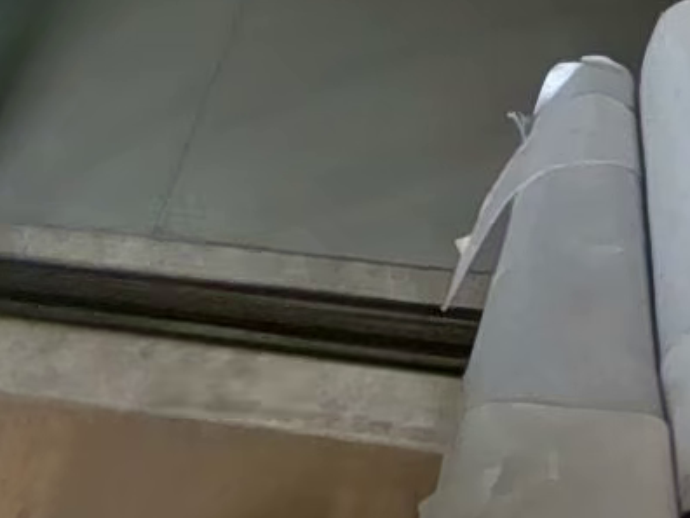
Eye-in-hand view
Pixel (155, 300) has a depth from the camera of 1.43 metres.
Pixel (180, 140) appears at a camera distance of 1.61 metres.
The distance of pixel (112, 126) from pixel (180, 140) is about 0.11 metres.
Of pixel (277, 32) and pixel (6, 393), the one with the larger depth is pixel (277, 32).
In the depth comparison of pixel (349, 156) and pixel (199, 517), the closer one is pixel (199, 517).
